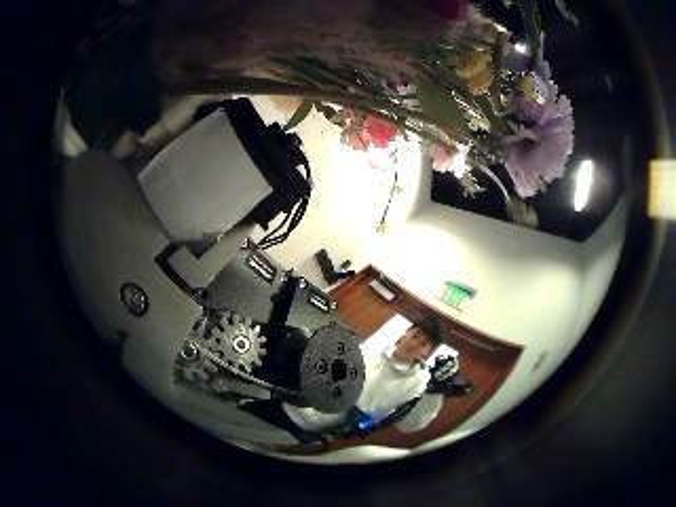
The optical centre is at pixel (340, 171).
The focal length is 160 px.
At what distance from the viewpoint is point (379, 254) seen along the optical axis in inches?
65.47

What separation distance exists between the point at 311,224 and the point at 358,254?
728 millimetres

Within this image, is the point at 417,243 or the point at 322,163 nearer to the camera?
the point at 322,163

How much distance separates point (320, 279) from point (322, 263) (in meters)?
0.26

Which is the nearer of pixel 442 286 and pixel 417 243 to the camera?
pixel 442 286

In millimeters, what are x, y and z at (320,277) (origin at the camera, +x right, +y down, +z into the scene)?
(-199, 1050, 1393)

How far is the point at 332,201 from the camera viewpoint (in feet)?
4.41

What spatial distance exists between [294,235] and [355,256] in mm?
789

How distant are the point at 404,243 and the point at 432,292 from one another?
0.68 m

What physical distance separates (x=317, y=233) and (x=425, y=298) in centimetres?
114.0

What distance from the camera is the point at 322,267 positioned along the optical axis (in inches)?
52.88

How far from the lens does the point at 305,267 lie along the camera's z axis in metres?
1.28

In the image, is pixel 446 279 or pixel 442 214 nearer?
pixel 446 279

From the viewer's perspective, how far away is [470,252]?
129.9 centimetres

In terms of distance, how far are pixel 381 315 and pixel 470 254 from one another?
1115 millimetres

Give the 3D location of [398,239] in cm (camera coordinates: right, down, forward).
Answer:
(70.9, 83.5, 180.2)

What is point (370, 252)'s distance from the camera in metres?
1.72

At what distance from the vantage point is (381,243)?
180.3cm

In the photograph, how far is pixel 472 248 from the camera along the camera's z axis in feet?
4.37

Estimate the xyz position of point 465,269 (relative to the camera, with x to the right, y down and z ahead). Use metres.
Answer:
(1.240, 0.967, 1.144)

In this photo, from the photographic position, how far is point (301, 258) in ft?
4.10
